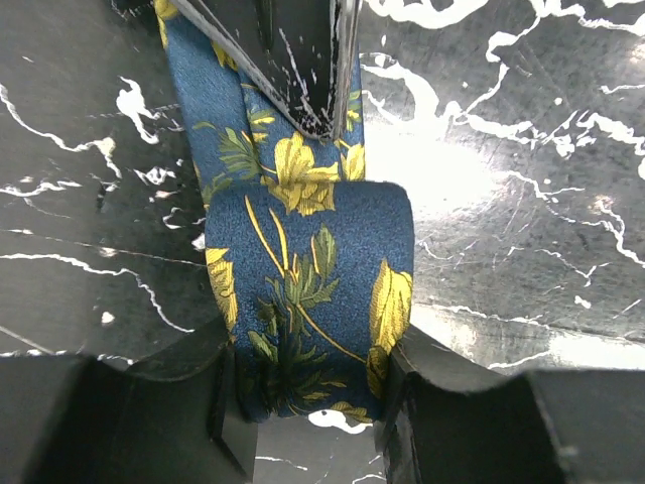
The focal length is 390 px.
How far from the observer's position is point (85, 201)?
14.6 centimetres

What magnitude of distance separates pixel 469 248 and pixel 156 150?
0.130 meters

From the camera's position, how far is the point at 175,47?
0.375 feet

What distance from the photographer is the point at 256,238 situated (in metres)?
0.092

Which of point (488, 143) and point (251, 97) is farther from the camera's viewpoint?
point (488, 143)

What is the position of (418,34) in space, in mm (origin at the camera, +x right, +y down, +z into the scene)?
(36, -79, 146)

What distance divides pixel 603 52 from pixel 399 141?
8.9cm

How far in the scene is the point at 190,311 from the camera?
0.158 m

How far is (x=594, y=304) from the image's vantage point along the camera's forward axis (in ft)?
0.572

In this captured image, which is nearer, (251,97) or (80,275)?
(251,97)

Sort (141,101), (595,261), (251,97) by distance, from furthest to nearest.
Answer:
(595,261), (141,101), (251,97)

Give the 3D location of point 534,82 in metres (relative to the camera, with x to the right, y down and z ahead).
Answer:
(0.083, -0.065, 0.154)

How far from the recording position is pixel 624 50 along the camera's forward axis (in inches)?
6.09

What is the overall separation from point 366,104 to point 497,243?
0.079m

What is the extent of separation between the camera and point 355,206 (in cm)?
9.5

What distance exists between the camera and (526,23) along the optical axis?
14.9 centimetres

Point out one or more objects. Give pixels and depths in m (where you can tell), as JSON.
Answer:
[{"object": "black marbled worktop", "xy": [524, 202], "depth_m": 0.162}, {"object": "blue tie", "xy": [307, 262]}]

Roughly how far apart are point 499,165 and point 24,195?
7.21 inches
